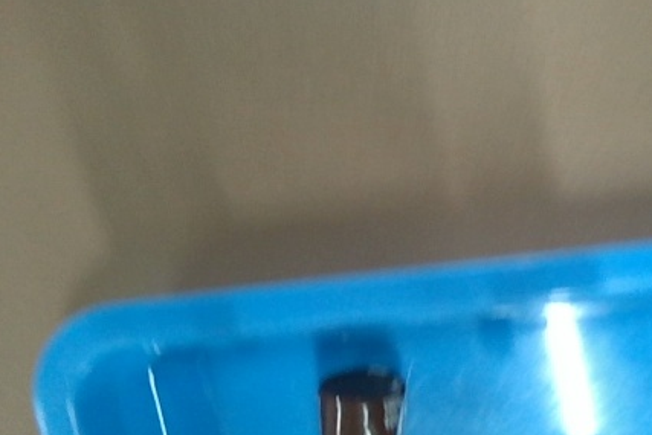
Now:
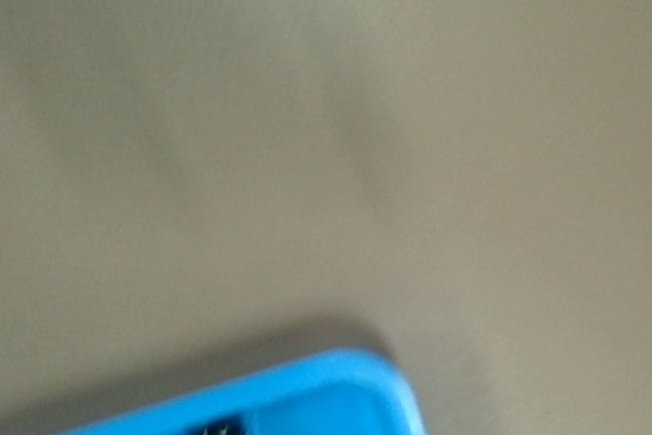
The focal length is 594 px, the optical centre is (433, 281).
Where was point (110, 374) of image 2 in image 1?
[378, 206]
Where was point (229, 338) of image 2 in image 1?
[571, 184]
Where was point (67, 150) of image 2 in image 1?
out of view
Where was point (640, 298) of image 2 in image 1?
out of view
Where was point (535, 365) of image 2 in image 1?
out of view
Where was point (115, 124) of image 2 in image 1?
out of view
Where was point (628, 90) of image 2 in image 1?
out of view
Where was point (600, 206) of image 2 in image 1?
out of view
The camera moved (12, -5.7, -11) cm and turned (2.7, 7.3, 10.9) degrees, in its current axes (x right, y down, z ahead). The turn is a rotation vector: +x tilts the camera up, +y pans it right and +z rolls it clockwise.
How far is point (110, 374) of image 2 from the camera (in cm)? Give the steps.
Same point in image 1: (378, 206)
Lens distortion: small
Without the rotation = (378, 206) rotated by (-2.7, -7.3, -10.9) degrees = (290, 252)
Disparity in x = 290 − 110 = 180 px
Pixels from centre = 290 − 433 = -143 px
Depth = (focal length × move right − pixels from centre × move ahead) ÷ disparity = (594 × 12 − (-143) × (-11)) ÷ 180 = (7128 − 1573) ÷ 180 = 5555 ÷ 180 = 30.9 cm
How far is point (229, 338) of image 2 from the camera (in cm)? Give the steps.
Same point in image 1: (571, 184)
Lens distortion: small
Without the rotation = (571, 184) rotated by (-2.7, -7.3, -10.9) degrees = (475, 197)
Disparity in x = 475 − 229 = 246 px
Pixels from centre = 475 − 433 = 42 px
Depth = (focal length × move right − pixels from centre × move ahead) ÷ disparity = (594 × 12 − 42 × (-11)) ÷ 246 = (7128 − (-462)) ÷ 246 = 7590 ÷ 246 = 30.9 cm
